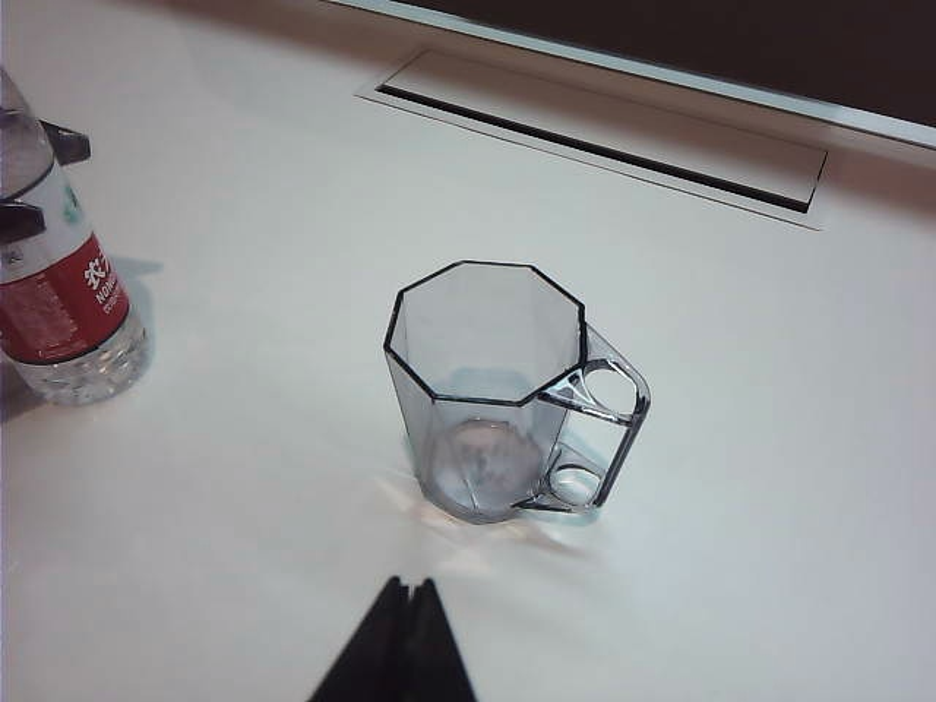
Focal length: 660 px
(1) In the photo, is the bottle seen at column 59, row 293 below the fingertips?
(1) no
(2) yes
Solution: (1) no
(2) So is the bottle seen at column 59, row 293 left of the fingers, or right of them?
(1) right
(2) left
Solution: (2) left
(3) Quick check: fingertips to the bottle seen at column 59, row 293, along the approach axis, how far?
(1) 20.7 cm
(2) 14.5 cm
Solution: (1) 20.7 cm
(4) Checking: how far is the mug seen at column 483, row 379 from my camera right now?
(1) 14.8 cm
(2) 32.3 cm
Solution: (2) 32.3 cm
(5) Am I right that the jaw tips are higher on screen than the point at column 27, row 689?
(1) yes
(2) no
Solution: (1) yes
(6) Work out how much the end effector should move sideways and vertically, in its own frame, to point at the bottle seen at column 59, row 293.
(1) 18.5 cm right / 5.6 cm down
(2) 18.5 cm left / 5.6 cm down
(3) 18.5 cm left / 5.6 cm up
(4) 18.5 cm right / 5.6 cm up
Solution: (2) 18.5 cm left / 5.6 cm down
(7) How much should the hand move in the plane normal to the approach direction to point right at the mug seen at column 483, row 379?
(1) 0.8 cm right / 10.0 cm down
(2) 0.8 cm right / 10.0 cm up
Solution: (1) 0.8 cm right / 10.0 cm down
